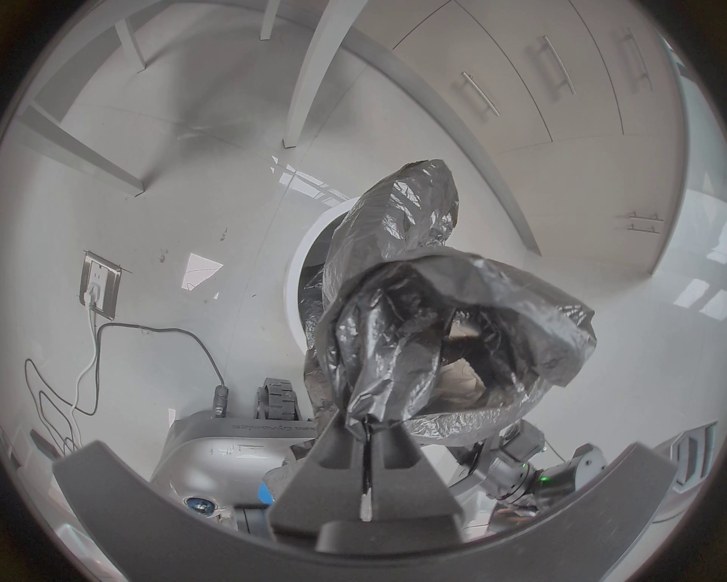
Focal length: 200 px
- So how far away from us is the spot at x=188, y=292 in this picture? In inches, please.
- 12.1 inches
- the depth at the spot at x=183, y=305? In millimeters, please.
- 306 millimeters
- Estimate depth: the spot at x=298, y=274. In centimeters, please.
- 18.1 centimeters
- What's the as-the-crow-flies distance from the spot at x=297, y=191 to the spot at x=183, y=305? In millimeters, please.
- 337 millimeters
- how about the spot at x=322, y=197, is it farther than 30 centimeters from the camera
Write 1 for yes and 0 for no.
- 1
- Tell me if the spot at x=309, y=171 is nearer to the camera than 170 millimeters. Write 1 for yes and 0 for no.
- 0
